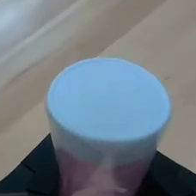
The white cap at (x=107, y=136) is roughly 2.6 centimeters across.
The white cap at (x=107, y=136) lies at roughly 5.5 centimeters from the camera.
